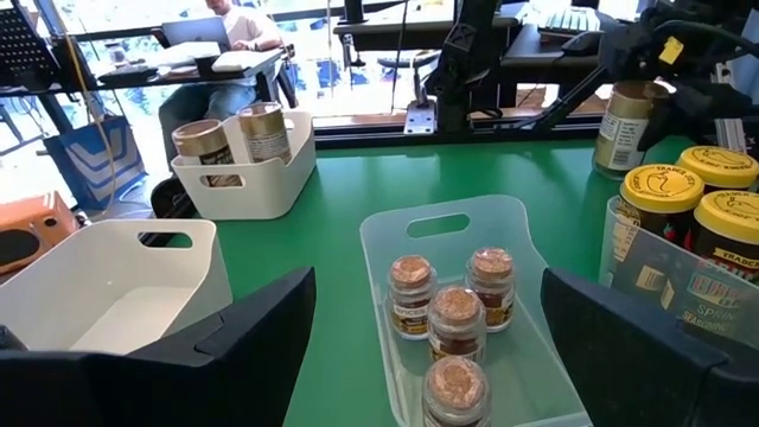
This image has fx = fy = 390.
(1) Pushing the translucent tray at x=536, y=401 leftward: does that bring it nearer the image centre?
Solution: yes
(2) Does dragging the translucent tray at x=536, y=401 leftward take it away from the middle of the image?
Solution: no
